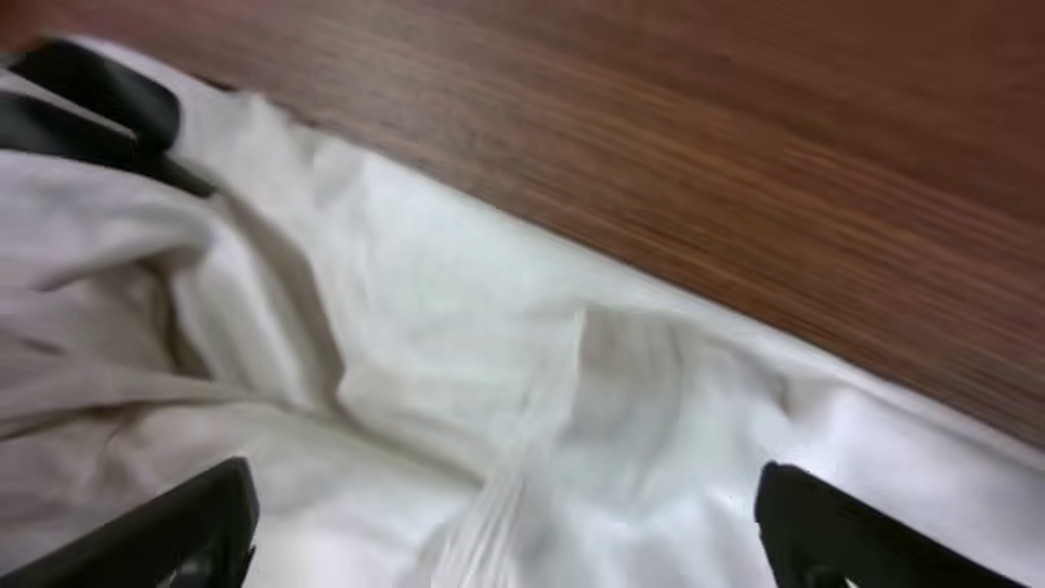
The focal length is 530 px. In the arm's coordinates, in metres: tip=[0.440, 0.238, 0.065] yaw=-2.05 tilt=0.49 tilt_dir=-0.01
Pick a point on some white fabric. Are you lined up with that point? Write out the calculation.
White fabric: pixel (492, 376)
Going straight down, the gripper lands at: (570, 406)
Error right in the picture ≈ -0.026 m
Error up in the picture ≈ 0.008 m
Picture right, in the arm's axes = (cos(yaw), sin(yaw)) = (cos(-2.05), sin(-2.05)) = (-0.461, -0.887)
Picture up, in the arm's axes = (-sin(yaw), cos(yaw)) = (0.887, -0.461)
Move = error right × picture right + error up × picture up = -0.026 × (-0.461, -0.887) + 0.008 × (0.887, -0.461) = (0.019, 0.019) m
Goal = tip + move = (0.440, 0.238) + (0.019, 0.019) = (0.459, 0.257) m
Distance to move = √(0.019² + 0.019²) = 0.027 m
Lined up (within 0.02 m)? 0.027 ≥ 0.02, so no
